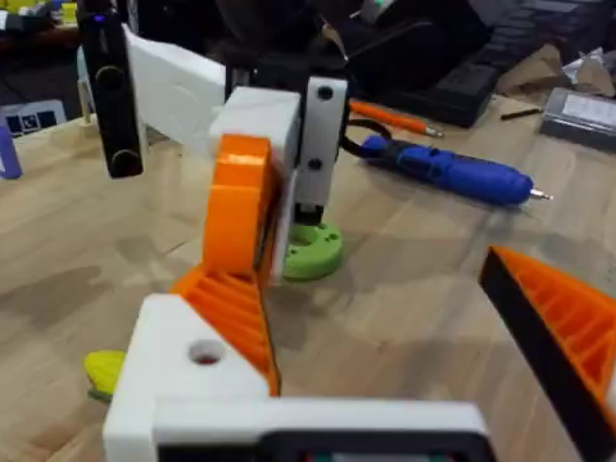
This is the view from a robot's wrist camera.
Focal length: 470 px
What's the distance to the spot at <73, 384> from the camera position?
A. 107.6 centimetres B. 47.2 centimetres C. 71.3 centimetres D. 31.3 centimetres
D. 31.3 centimetres
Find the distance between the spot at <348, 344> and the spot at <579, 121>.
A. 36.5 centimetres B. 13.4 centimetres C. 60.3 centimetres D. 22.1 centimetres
C. 60.3 centimetres
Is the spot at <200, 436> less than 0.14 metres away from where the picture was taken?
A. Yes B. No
A. Yes
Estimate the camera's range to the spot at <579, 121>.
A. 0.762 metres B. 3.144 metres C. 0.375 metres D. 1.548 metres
A. 0.762 metres
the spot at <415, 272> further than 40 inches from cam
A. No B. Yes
A. No
